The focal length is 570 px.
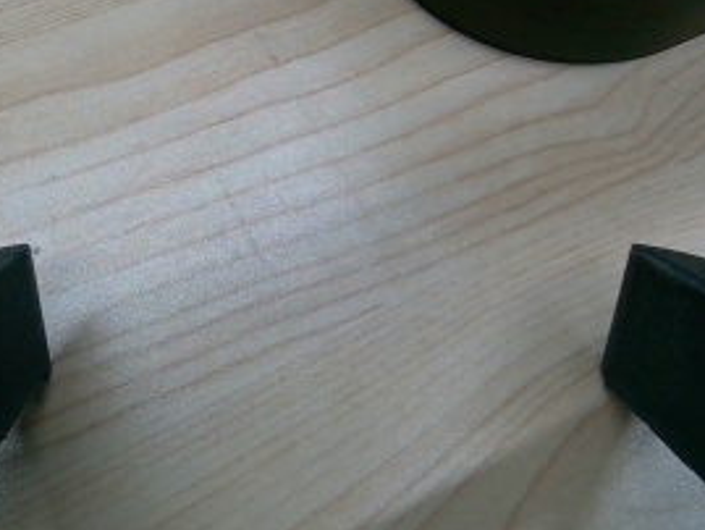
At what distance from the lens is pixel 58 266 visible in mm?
96

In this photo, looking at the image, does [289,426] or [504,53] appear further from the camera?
[504,53]

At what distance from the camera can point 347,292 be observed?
101 millimetres

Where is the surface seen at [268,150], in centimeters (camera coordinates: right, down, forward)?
(-1.7, -2.2, 11.0)

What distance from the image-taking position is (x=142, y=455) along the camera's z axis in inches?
3.35

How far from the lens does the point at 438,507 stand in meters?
0.088

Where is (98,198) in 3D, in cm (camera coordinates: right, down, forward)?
(-4.8, -1.3, 10.2)

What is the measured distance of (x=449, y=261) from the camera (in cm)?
10.5

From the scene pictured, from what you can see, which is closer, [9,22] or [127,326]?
[127,326]

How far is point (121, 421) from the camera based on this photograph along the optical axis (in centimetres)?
8.7

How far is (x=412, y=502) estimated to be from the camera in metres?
0.088

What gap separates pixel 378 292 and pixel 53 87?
7.8cm

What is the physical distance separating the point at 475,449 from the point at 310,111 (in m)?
0.070

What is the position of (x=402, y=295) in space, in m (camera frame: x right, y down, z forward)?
(0.008, 0.005, 0.102)

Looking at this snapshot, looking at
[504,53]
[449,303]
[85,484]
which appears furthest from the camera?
[504,53]

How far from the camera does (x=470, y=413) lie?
0.095 metres

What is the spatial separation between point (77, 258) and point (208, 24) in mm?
59

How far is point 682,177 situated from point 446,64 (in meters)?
0.051

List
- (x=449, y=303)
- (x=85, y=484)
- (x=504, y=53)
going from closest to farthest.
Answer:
(x=85, y=484) < (x=449, y=303) < (x=504, y=53)

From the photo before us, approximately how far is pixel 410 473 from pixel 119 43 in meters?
0.103

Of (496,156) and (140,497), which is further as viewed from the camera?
(496,156)

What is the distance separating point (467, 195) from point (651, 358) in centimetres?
4.4

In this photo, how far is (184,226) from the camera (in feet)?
0.334
